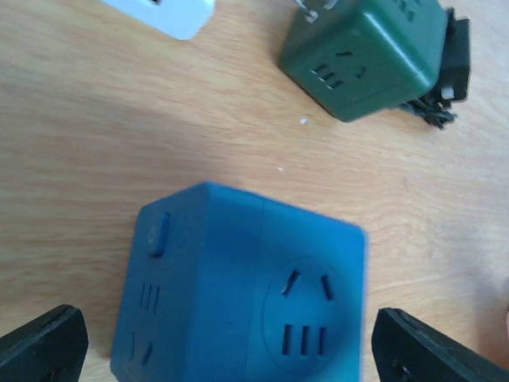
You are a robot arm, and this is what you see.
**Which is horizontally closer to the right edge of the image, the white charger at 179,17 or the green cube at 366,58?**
the green cube

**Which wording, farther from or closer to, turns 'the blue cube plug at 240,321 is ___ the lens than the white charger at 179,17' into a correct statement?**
closer to

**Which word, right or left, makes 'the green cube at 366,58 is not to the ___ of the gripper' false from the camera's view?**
right

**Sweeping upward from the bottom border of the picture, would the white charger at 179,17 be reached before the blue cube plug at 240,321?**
no

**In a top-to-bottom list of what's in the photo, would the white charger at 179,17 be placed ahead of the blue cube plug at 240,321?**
yes

